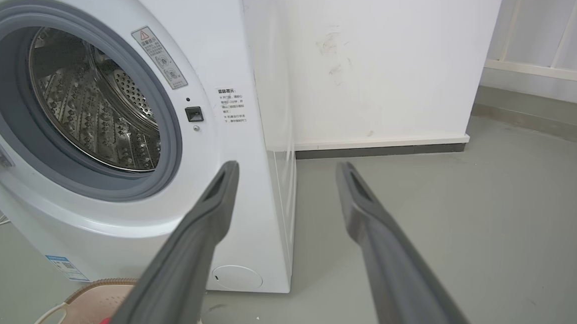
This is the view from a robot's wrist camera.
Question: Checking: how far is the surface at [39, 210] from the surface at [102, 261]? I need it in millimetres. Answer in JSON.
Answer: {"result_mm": 178}

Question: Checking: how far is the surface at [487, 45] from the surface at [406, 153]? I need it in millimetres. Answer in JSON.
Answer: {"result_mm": 459}

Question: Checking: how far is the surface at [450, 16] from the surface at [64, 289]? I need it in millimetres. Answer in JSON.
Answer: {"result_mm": 1384}

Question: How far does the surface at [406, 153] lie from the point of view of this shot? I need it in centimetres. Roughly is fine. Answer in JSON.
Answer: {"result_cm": 105}

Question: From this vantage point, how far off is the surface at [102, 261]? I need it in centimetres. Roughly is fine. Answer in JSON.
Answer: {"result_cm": 57}

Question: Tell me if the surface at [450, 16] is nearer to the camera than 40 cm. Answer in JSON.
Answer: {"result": false}

